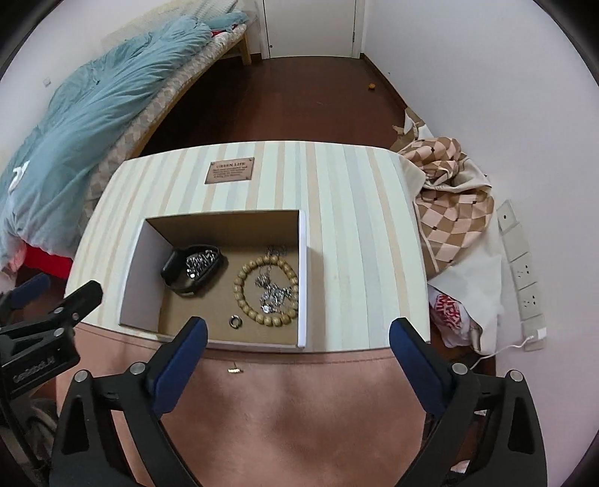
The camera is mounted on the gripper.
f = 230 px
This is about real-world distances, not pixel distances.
distance from the point at column 265, row 166 to the point at column 127, row 209 is roughly 250mm
In camera coordinates, the point at column 127, row 209 has a depth of 312mm.
The straight-line distance between the point at column 262, row 425 and the point at column 156, row 138 is 1548mm.
Relative to the camera, the point at column 265, row 166 sits at a depth of 327mm.
distance from the point at column 169, row 329 to the point at column 455, row 312 is roughly 596mm
Of the point at column 455, row 312 and the point at column 262, row 425, the more distant from the viewpoint is the point at column 455, row 312.
Checking the point at column 175, row 98 against the point at column 156, row 138, the one with less depth is the point at column 175, row 98.
